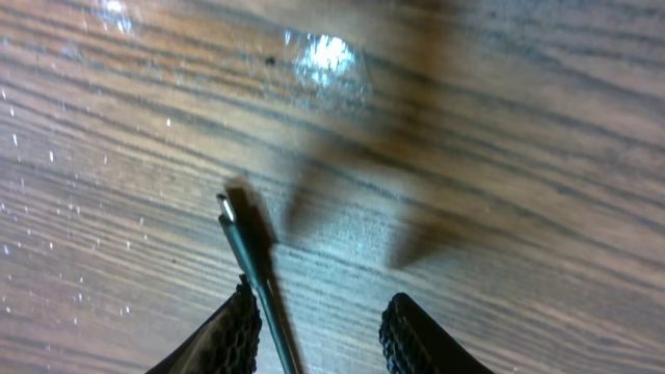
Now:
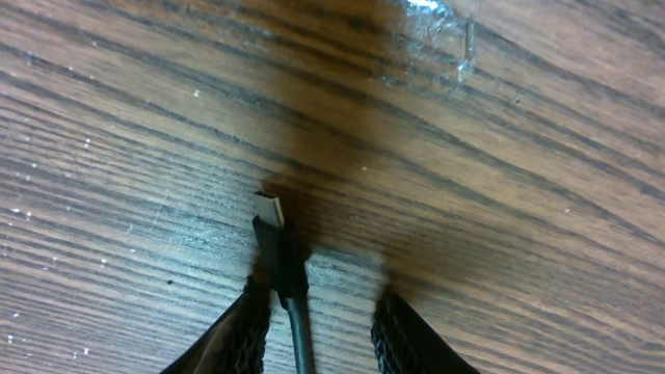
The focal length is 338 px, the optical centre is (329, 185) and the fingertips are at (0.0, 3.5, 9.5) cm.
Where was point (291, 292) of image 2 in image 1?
[259, 272]
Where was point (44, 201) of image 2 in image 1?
[85, 200]
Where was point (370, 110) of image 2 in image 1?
[294, 128]
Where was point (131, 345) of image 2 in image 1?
[156, 307]
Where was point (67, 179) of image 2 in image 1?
[97, 185]
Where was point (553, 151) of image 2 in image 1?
[461, 157]
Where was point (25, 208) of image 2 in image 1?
[75, 205]
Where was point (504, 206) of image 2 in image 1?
[425, 206]
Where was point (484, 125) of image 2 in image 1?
[392, 137]
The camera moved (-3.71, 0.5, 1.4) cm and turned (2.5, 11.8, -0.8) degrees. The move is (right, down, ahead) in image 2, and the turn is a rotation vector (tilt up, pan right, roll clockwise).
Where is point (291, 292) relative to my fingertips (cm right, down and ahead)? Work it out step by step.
Match in image 1: (259, 272)
Lens distortion: small
With the camera's turn undone = (259, 272) rotated by (-2.5, -11.8, 0.8) degrees = (179, 293)
Parallax in x = 179 - 291 = -112 px
Pixels from centre = 179 - 329 = -150 px
Depth = (focal length * move right - pixels from centre * move ahead) / parallax = (338 * (-3.71) - (-150) * 1.4) / (-112) = (-1253.98 - (-210)) / (-112) = -1043.98 / (-112) = 9.3 cm
Right of the camera = (x - centre x) * depth / focal length = (291 - 329) * 9.3 / 338 = -1.0 cm
Down from the camera = (y - centre y) * depth / focal length = (292 - 185) * 9.3 / 338 = 2.9 cm
From the fingertips = (right, down, depth) - fingertips = (-1.0, 2.9, 9.3) - (0.0, 3.5, 9.5) = (-1.0, -0.6, -0.2) cm
Between the fingers? yes
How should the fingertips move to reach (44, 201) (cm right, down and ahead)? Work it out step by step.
Match in image 1: (85, 200)
Lens distortion: small
With the camera's turn undone = (85, 200) rotated by (-2.5, -11.8, 0.8) degrees = (-43, 215)
Parallax in x = -43 - 44 = -87 px
Pixels from centre = -43 - 329 = -372 px
Depth = (focal length * move right - pixels from centre * move ahead) / parallax = (338 * (-3.71) - (-372) * 1.4) / (-87) = (-1253.98 - (-520.8)) / (-87) = -733.18 / (-87) = 8.4 cm
Right of the camera = (x - centre x) * depth / focal length = (44 - 329) * 8.4 / 338 = -7.1 cm
Down from the camera = (y - centre y) * depth / focal length = (201 - 185) * 8.4 / 338 = 0.4 cm
From the fingertips = (right, down, depth) - fingertips = (-7.1, 0.4, 8.4) - (0.0, 3.5, 9.5) = (-7.1, -3.1, -1.1) cm
Between the fingers? no
